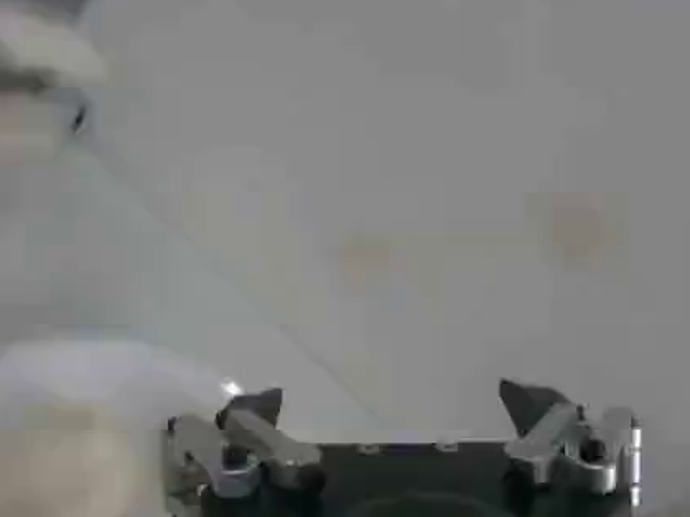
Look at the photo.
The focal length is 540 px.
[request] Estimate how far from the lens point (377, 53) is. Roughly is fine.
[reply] 0.57 m.
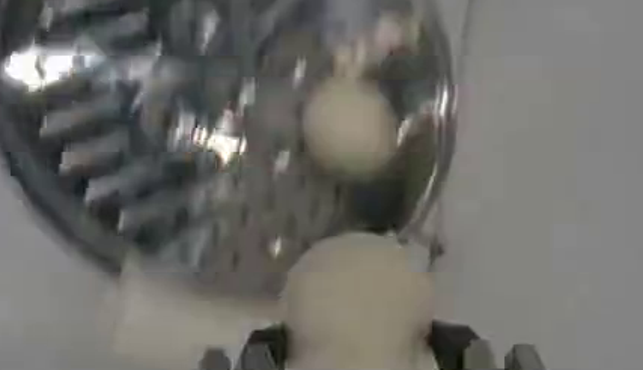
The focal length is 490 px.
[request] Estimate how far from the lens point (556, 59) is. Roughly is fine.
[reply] 0.46 m.
